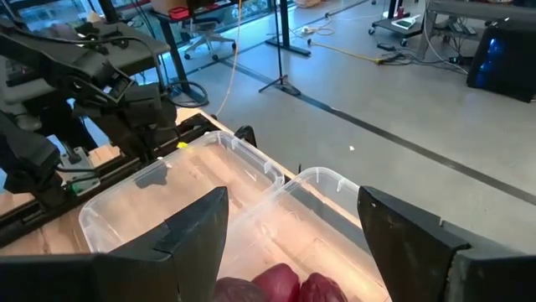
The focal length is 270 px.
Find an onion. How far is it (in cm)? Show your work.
Location: (321, 289)
Endpoints: (301, 287), (339, 287)
Size in the image = 339 − 301 = 38 px
True size ≈ 5.0 cm
Depth = focal length × true size ÷ size in the image = 270 × 5.0 ÷ 38 = 35.5 cm
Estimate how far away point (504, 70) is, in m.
2.242
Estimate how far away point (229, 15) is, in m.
3.642
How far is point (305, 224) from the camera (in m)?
0.501
